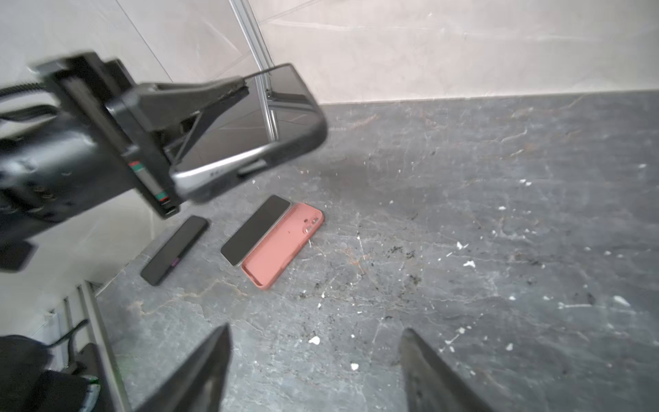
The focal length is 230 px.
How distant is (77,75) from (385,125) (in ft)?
1.592

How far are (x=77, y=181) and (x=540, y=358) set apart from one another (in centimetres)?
36.8

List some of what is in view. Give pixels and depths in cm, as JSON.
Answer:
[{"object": "pink case", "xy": [281, 245], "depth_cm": 38.5}]

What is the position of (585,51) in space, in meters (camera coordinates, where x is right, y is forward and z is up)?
(0.425, 0.364, 0.228)

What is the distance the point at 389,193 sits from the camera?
0.380 metres

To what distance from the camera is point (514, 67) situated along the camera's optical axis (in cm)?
42.3

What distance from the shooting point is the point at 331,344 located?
26.3cm

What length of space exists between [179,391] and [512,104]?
563 mm

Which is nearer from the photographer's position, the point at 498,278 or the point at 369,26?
the point at 498,278

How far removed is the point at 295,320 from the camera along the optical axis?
29.5cm

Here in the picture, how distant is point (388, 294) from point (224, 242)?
0.316m

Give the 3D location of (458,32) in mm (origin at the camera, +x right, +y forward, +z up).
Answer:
(271, 435, 308)

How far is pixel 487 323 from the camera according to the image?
22.6cm

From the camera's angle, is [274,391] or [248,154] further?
[274,391]

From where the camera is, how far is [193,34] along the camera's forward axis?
1.970 feet

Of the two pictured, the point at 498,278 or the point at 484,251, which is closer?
the point at 498,278

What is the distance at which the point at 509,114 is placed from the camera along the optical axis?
39.9 centimetres

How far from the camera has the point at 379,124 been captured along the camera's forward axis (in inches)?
20.61
